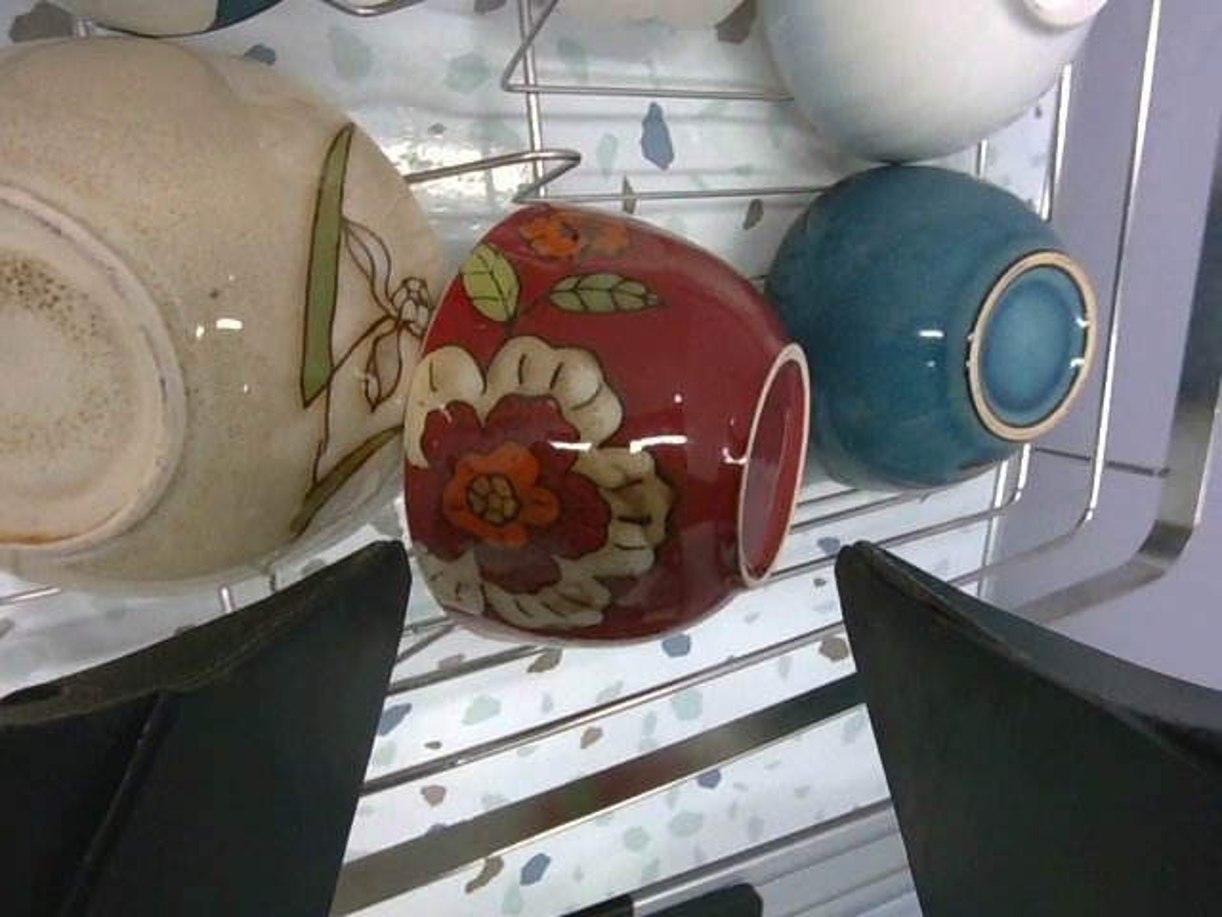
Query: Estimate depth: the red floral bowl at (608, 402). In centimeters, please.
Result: 14.4 cm
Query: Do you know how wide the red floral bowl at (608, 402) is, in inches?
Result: 3.6 in
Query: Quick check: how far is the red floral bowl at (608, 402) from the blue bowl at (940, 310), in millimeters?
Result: 133 mm
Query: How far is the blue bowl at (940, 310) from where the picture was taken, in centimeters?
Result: 22.6 cm
